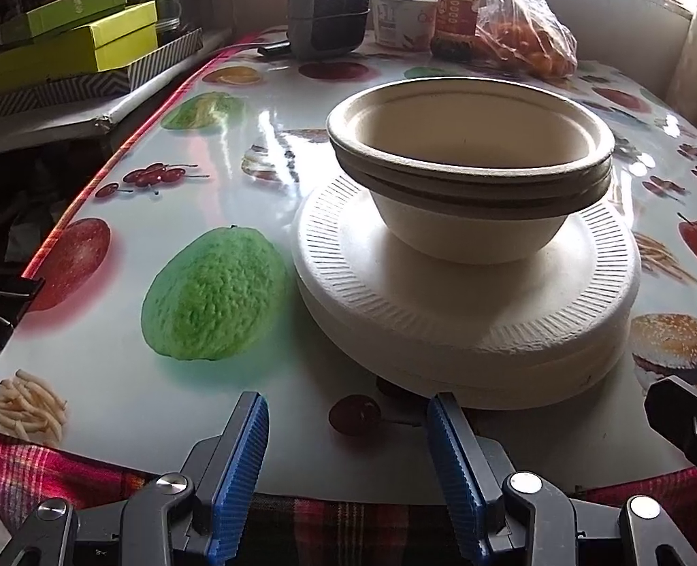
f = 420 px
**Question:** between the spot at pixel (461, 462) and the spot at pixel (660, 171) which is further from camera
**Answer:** spot at pixel (660, 171)

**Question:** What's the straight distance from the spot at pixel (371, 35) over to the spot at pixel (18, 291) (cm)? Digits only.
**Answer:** 64.1

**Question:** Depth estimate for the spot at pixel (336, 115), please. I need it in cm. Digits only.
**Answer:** 18.3

